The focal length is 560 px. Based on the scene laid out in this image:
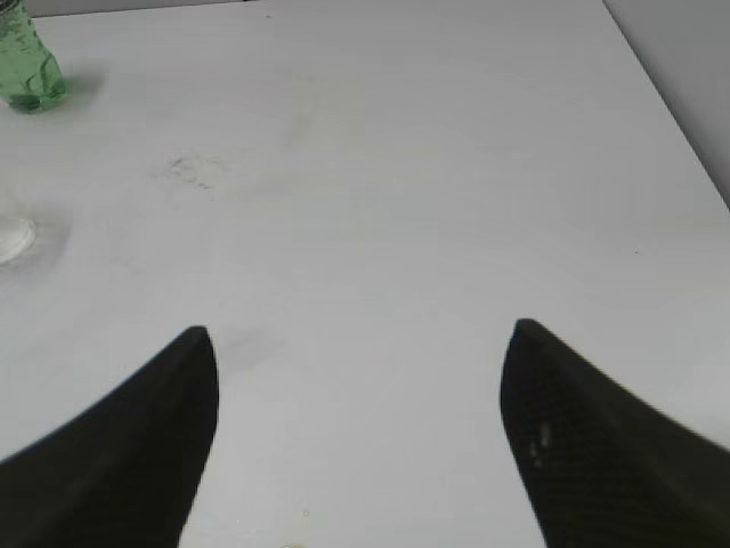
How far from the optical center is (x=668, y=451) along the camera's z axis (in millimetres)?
74

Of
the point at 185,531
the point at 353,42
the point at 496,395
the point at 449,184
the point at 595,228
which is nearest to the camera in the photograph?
the point at 185,531

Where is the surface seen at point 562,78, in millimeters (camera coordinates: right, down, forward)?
(186, -166, 536)

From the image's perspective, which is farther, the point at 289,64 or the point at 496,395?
the point at 289,64

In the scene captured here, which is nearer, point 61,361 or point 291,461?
point 291,461

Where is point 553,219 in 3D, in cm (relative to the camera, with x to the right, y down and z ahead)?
(14.3, -2.5, 43.0)

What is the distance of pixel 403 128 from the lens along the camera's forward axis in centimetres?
50.1

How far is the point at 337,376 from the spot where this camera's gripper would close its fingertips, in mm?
242

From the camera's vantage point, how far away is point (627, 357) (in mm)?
358

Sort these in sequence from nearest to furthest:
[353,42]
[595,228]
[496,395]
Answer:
[496,395] → [595,228] → [353,42]

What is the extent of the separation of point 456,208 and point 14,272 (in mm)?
337

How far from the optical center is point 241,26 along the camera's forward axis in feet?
2.011

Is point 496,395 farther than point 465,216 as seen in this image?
No

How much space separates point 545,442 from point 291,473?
0.251 meters

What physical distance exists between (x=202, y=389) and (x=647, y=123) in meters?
0.493

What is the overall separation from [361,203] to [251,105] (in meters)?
0.167

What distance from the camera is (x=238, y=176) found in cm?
47.1

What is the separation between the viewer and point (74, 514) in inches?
2.38

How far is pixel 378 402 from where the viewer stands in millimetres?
345

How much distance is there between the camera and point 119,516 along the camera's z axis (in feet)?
0.238

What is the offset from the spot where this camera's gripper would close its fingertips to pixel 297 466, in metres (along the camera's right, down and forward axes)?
(-0.039, 0.097, 0.203)

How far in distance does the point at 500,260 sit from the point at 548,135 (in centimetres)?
14.8

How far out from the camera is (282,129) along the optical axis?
1.661 feet

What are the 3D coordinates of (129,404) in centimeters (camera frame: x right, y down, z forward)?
(-3.6, 2.3, 8.6)

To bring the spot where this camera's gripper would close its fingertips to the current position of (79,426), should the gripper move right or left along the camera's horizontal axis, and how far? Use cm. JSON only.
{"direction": "left", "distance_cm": 4.0}

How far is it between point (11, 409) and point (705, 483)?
39.3 cm

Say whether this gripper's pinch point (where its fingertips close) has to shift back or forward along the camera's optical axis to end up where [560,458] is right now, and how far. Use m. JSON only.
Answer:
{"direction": "back", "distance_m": 0.026}
